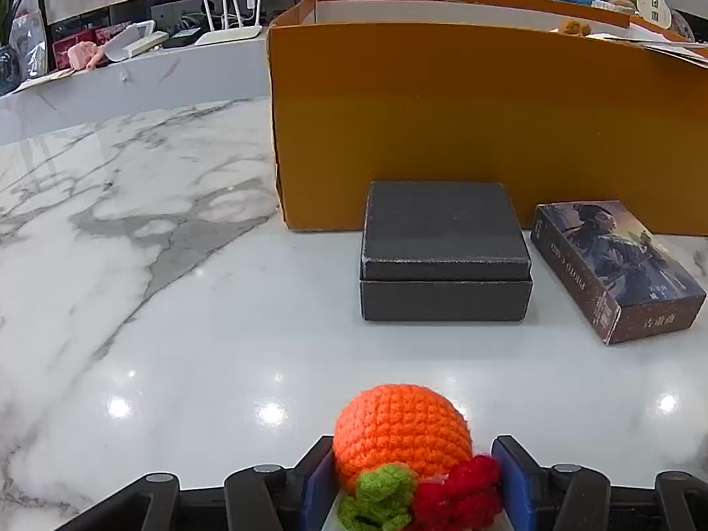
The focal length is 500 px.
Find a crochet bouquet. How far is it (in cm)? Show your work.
Pixel: (419, 493)
Edges: (338, 474), (497, 463)
Size in pixels = √((497 − 338)² + (474 − 463)²) = 159 px
Physical size ≈ 4.1 cm
Depth = focal length × physical size ÷ size in pixels = 500 × 4.1 ÷ 159 = 12.9 cm
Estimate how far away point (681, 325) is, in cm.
21.8
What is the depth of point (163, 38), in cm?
121.6
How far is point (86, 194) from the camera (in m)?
0.306
